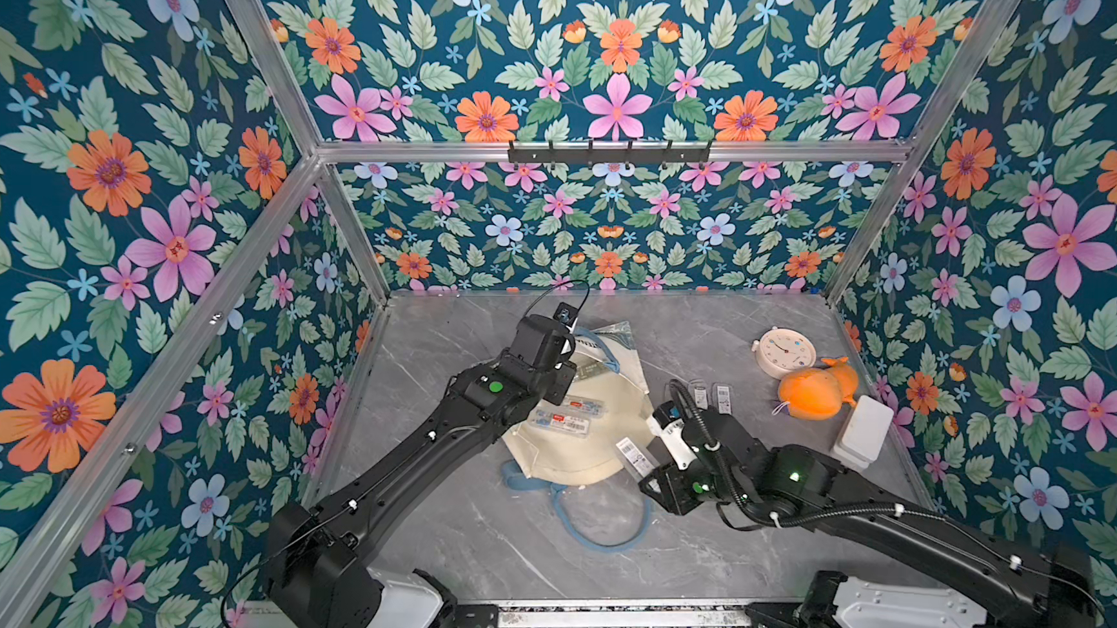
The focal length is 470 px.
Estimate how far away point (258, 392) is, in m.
0.836
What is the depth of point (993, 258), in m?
0.786
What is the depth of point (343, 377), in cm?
110.9
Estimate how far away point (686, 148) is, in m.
0.938
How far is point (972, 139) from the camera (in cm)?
82.4
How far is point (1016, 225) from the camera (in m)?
0.744
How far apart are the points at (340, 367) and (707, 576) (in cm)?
89.7
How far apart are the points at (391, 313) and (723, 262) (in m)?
0.868
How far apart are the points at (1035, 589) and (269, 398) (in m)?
1.067
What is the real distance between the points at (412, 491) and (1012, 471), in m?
0.918
